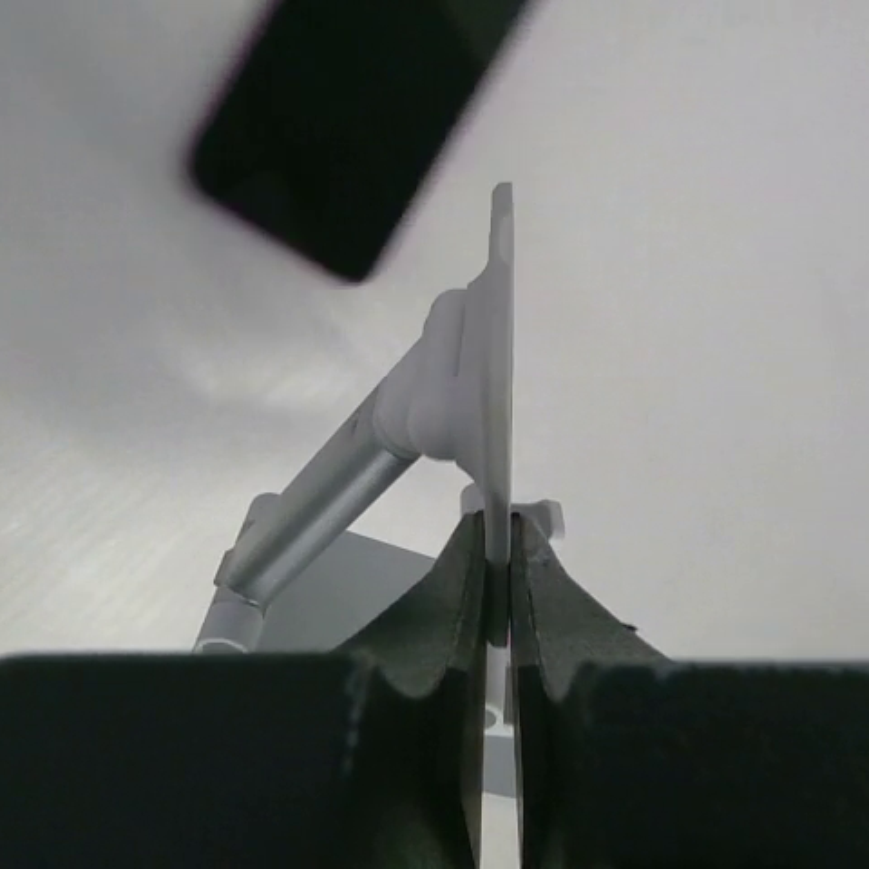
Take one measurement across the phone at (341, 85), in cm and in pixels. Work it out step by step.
Actual size ≈ 6.6 cm
Endpoints: (257, 36), (443, 145)
Size in the image = sqrt((443 - 257)^2 + (145 - 36)^2) = 216 px
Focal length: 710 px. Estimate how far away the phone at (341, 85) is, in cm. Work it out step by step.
Distance from the camera = focal length * actual size / size in the image = 710 * 6.6 / 216 = 21.7 cm
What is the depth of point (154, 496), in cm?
24.5
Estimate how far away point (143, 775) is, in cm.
3.1
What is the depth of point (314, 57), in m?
0.218
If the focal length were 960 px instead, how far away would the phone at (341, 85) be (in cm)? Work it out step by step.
Distance from the camera = focal length * actual size / size in the image = 960 * 6.6 / 216 = 29.3 cm
